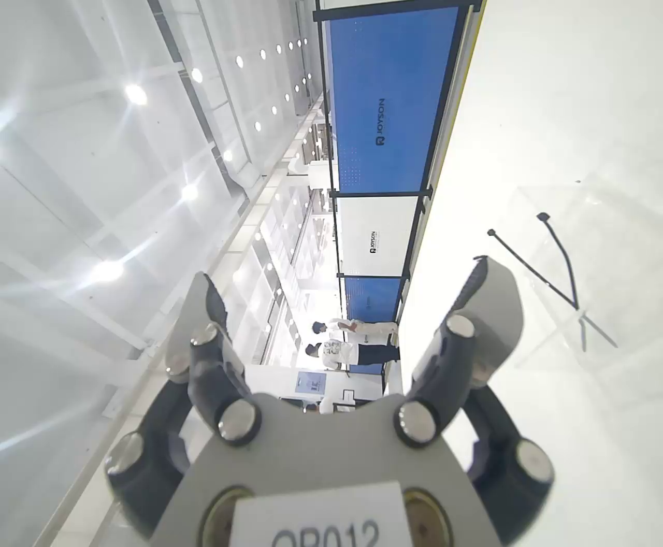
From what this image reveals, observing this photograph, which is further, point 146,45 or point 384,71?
point 146,45

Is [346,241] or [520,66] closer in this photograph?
[520,66]

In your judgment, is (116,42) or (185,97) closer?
(116,42)

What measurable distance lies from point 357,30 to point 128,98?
3618 millimetres

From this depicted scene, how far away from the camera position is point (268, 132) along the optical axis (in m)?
6.570

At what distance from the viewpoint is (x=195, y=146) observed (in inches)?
173.76

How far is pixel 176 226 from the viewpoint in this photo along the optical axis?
13.517ft

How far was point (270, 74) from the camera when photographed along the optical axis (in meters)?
6.204

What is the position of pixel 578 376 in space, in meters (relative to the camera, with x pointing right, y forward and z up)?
(0.173, 0.167, -0.082)

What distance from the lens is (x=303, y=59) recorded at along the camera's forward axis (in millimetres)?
7522

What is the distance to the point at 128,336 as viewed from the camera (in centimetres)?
339.3

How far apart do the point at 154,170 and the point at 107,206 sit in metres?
0.939

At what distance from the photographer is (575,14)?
17.2 centimetres

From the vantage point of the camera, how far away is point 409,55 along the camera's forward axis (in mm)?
1782

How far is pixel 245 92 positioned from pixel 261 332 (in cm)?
602.9

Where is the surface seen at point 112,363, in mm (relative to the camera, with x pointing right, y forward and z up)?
(-3110, 3171, -1420)

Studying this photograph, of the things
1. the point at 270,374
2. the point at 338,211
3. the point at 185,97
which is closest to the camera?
the point at 338,211

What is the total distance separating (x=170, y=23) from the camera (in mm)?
3805

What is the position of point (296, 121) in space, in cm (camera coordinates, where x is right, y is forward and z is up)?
(-124.5, 731.6, 438.6)

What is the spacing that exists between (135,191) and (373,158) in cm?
359.3

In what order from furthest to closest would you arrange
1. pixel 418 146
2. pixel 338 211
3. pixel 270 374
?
pixel 270 374 → pixel 338 211 → pixel 418 146

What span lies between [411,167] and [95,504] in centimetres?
531.2

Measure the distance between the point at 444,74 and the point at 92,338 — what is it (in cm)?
490.6
